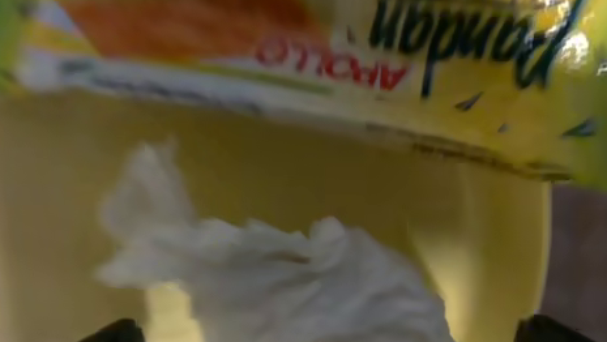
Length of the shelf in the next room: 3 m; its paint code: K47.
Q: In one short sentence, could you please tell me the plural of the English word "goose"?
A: The plural of "goose" is "geese".
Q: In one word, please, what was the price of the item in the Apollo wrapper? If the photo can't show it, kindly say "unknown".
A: Unknown
Q: How far is the green-and-yellow wrapper at pixel (x=325, y=45) located from the crumpled white paper at pixel (x=298, y=296)? Round it.
A: Around 5 cm, point to point.
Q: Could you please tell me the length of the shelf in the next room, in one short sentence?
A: The shelf in the next room is 3 m long.
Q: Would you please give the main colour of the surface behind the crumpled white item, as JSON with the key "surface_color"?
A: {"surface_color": "yellow"}
Q: Given 4 cm, is pixel (x=329, y=71) nearer the camera than that? True or false?
A: False
Q: Which sits closer to the camera, pixel (x=199, y=174) or the crumpled white paper at pixel (x=298, y=296), in this frame?
A: That's the crumpled white paper at pixel (x=298, y=296).
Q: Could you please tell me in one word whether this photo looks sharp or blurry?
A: Blurry
Q: Let me know the depth of the green-and-yellow wrapper at pixel (x=325, y=45). Round it.
A: 9 cm, roughly.
